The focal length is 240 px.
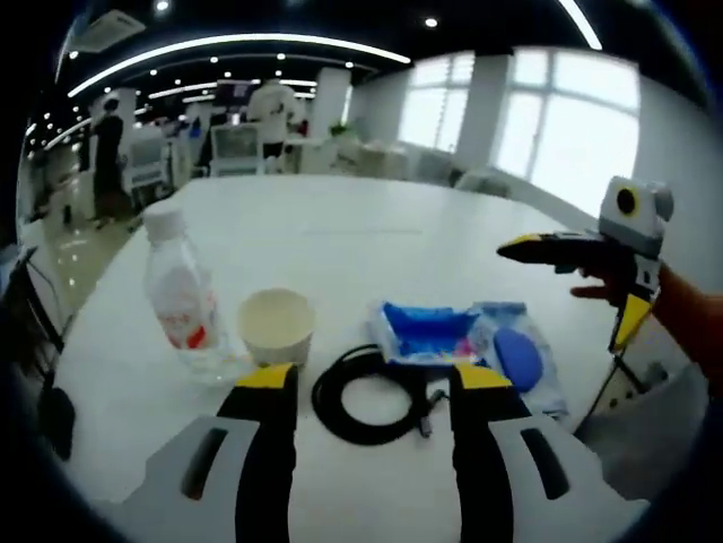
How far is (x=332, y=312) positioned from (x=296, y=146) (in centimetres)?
319.2

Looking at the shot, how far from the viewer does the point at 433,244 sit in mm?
559

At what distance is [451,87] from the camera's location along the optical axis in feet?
9.170

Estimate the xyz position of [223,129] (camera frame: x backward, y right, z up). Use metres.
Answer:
(-1.376, -1.141, 1.048)

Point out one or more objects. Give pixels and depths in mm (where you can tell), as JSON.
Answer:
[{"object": "clear water bottle", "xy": [181, 303]}, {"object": "white table", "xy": [373, 232], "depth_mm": 562}, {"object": "coiled black cable", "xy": [367, 393]}, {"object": "blue packet", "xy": [433, 333], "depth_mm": 264}, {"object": "paper cup", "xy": [275, 326], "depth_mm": 180}]

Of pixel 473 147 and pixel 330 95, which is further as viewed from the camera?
pixel 330 95

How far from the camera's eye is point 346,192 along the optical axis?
2.729 ft

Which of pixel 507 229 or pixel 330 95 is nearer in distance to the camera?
pixel 507 229

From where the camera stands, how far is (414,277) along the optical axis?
0.420 metres

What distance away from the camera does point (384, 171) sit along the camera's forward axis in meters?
3.104

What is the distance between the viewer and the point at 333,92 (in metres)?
4.482

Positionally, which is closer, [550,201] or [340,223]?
[340,223]

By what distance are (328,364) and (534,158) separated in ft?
9.206

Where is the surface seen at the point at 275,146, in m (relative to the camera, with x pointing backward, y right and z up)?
(-2.182, -1.014, 1.259)

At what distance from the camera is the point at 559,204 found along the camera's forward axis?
179.4 centimetres

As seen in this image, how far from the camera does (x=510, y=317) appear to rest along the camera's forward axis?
33.5 centimetres

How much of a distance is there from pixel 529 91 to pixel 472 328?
3.024 m

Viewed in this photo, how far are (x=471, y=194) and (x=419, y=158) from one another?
4.100 feet
